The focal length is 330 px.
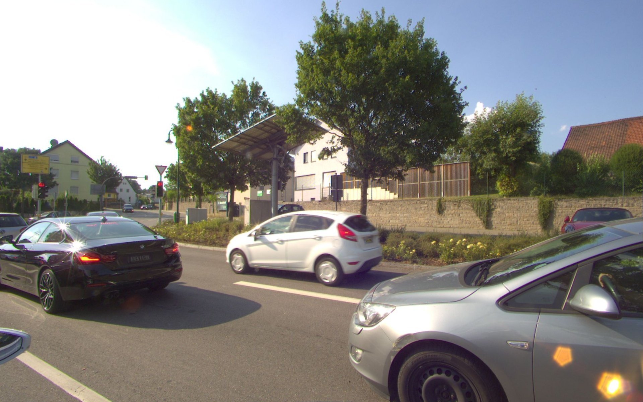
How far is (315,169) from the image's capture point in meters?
41.2

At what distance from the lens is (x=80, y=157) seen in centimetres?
6055

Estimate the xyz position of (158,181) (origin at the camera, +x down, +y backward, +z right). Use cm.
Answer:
(-181, -2445, -1217)

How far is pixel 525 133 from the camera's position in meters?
20.1

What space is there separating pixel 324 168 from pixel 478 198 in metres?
21.4

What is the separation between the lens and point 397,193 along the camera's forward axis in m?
30.1

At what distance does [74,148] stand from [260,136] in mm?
62505

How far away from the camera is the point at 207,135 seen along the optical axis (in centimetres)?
1718

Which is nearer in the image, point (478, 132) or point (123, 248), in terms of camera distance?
point (123, 248)

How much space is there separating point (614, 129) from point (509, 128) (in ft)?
72.7

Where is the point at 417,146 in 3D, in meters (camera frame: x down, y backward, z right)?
(-2.08, -11.71, 3.40)

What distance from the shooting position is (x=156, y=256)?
5374mm

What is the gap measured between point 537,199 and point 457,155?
7774 mm

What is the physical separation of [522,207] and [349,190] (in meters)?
16.9

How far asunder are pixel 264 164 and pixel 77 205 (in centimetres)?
4395

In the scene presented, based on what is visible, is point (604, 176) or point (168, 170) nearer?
point (604, 176)

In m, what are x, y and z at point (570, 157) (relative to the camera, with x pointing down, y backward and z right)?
(-2.73, -18.97, 14.36)

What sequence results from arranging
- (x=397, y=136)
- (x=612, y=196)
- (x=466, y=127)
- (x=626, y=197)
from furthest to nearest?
(x=612, y=196), (x=626, y=197), (x=397, y=136), (x=466, y=127)

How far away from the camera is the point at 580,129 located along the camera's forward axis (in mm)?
36791

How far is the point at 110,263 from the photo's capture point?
4.78 meters

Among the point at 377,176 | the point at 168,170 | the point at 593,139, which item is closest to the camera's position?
the point at 377,176

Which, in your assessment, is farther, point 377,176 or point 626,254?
point 377,176

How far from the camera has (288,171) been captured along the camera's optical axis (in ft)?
65.1
